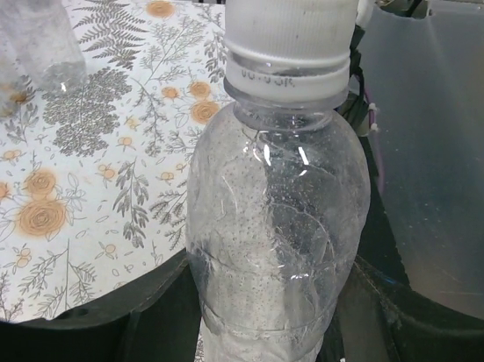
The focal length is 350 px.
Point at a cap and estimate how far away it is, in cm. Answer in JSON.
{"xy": [297, 36], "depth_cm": 7.1}
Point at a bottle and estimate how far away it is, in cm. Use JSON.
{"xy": [278, 181], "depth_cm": 9.1}
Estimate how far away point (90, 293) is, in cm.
31.8
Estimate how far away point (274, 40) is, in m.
0.072
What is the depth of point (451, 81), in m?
0.562
